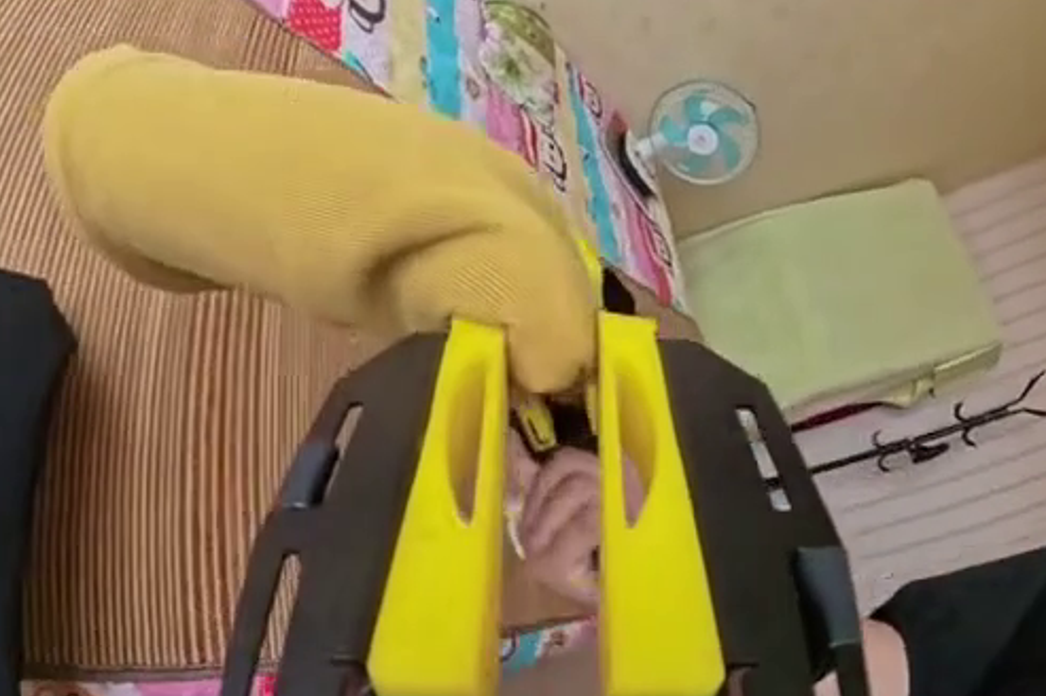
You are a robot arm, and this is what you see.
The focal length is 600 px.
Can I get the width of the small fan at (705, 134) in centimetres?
39 centimeters
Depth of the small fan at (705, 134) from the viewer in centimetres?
198 centimeters
